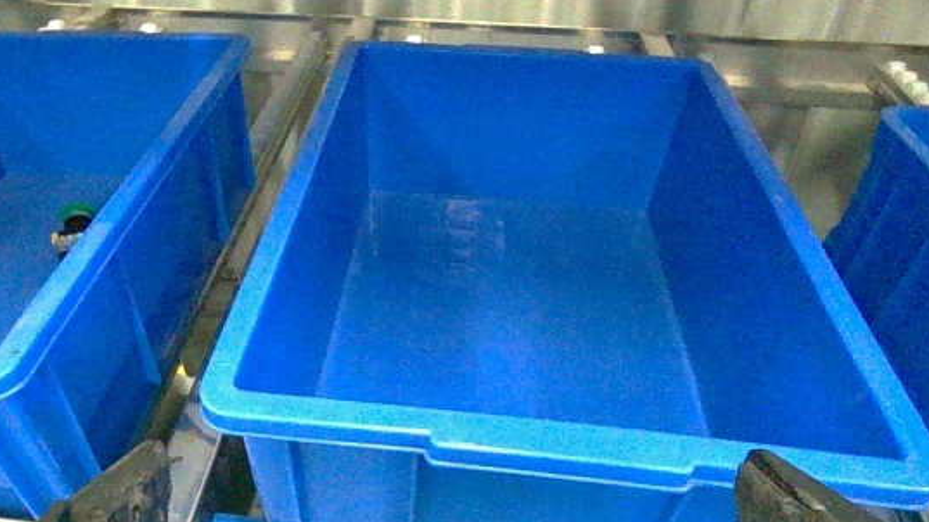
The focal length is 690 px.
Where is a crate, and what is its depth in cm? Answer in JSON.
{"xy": [542, 291], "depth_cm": 66.7}
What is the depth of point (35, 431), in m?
0.384
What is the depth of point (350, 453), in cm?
35.2
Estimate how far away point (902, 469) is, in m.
0.299
